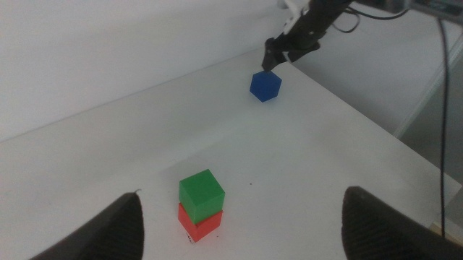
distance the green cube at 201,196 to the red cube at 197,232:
7.7 cm
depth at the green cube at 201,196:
46.3 cm
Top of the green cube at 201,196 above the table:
11.5 cm
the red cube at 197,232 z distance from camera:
50.4 cm
